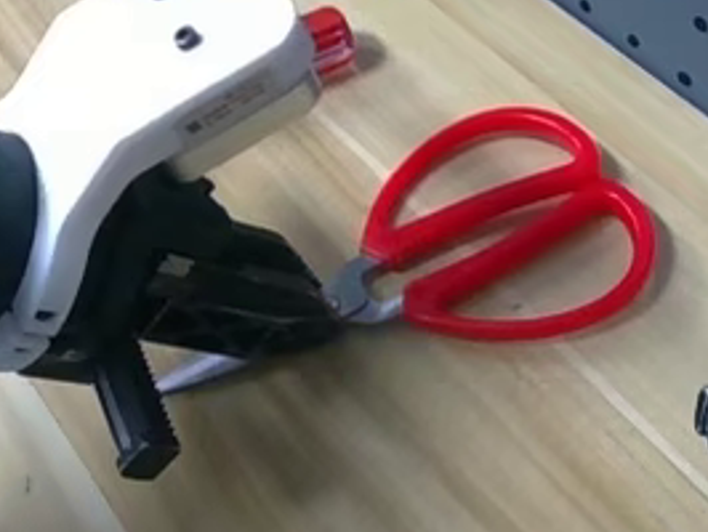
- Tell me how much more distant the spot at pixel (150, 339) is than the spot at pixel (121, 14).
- Approximately 0.040 m.
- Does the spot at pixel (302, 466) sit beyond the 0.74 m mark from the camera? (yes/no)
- no
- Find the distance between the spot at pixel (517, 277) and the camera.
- Around 0.342 m.
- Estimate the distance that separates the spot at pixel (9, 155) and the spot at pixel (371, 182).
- About 0.160 m, straight-line.
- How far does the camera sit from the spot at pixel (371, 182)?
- Depth: 0.371 m.
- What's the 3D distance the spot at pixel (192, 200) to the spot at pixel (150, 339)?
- Roughly 0.045 m in a straight line.
